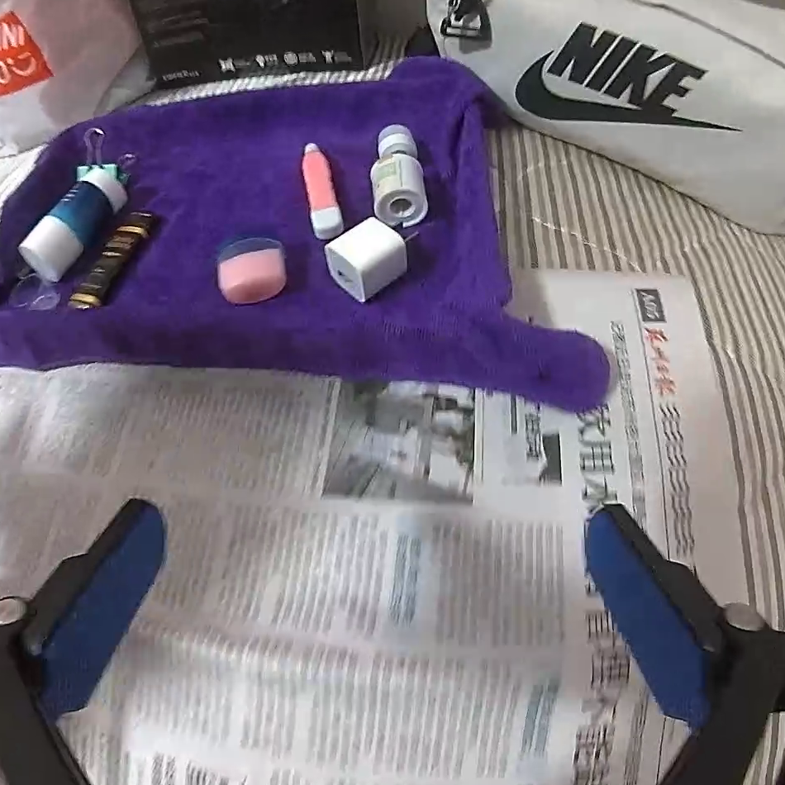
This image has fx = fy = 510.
Query: To grasp the white charger at pixel (368, 255), what opening width is needed? A rough figure will do. Answer in a sentence.
Result: A gripper closing on the white charger at pixel (368, 255) needs an opening of about 4 centimeters.
Query: If I'm looking through this camera, how far away is the white Nike bag at pixel (666, 32)? A rough figure will do. Answer in a sentence.
Result: From the viewpoint of this photo, the white Nike bag at pixel (666, 32) is 21 centimeters away.
Query: Along the viewing direction, how far away is the white charger at pixel (368, 255)? A rough figure will do. Answer in a sentence.
Result: The photo places the white charger at pixel (368, 255) at a depth of 23 centimeters.
